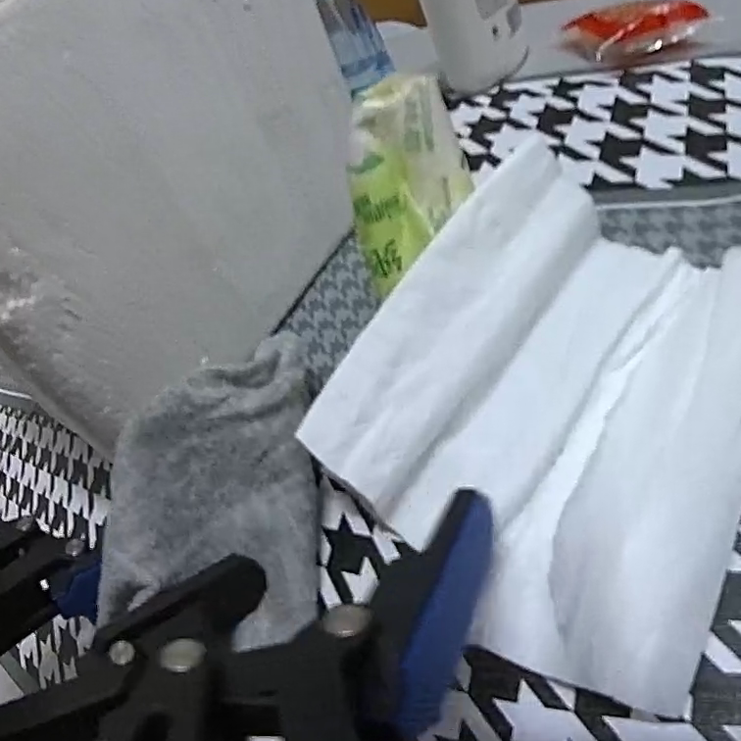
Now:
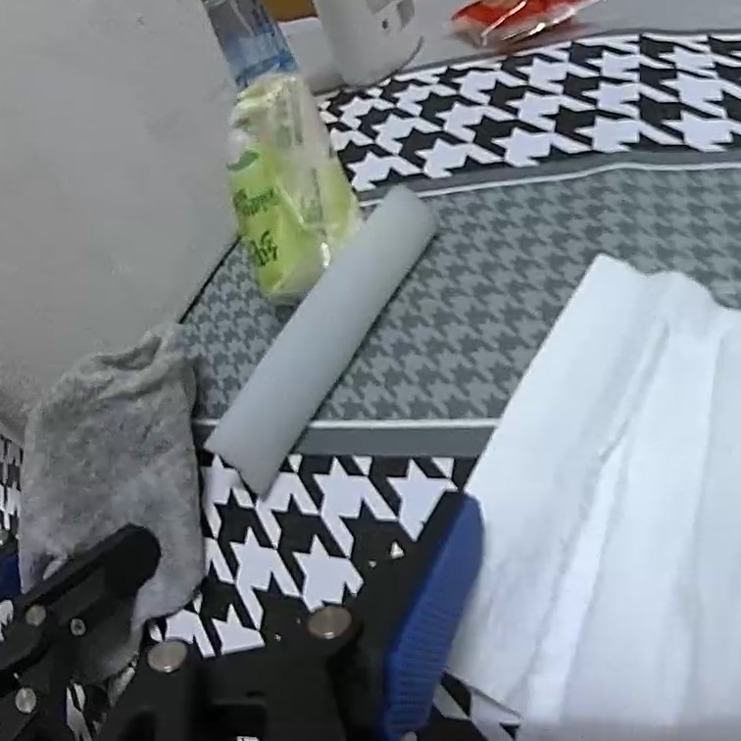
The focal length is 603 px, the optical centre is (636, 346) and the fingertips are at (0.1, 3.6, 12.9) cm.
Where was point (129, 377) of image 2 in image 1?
[246, 396]
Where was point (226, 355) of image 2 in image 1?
[332, 366]
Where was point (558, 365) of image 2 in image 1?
[683, 400]
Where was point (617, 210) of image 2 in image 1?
out of view
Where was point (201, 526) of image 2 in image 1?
[316, 560]
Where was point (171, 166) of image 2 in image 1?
[277, 162]
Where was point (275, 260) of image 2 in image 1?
[399, 271]
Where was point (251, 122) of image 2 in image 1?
[377, 123]
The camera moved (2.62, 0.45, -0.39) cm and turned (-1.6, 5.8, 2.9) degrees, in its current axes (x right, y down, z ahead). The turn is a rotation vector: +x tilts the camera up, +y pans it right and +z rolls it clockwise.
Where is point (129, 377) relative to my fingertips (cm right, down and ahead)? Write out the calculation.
Match in image 1: (246, 396)
Lens distortion: too large to triangulate
Depth by eye ≈ 13.5 cm
Right of the camera ≈ -15.5 cm
Down from the camera ≈ 1.0 cm
From the fingertips = (right, down, depth) - fingertips = (-15.5, 1.0, 13.5) - (0.1, 3.6, 12.9) = (-15.6, -2.6, 0.6) cm
Between the fingers? no
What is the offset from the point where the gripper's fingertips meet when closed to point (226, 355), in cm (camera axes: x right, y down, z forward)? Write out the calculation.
Match in image 1: (332, 366)
Lens distortion: too large to triangulate
Depth by eye ≈ 18.0 cm
Right of the camera ≈ -14.8 cm
Down from the camera ≈ 0.3 cm
From the fingertips = (right, down, depth) - fingertips = (-14.8, 0.3, 18.0) - (0.1, 3.6, 12.9) = (-14.9, -3.3, 5.1) cm
Between the fingers? no
